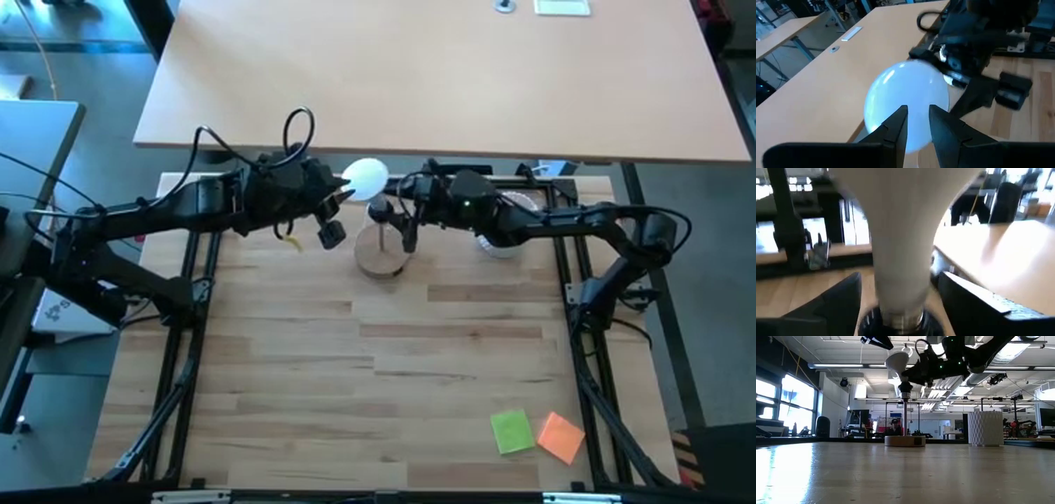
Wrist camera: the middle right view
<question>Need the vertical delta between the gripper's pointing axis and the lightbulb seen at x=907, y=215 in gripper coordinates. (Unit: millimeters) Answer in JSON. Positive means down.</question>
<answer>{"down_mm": -41}</answer>
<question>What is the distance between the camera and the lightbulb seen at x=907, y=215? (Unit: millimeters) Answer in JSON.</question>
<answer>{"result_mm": 84}</answer>
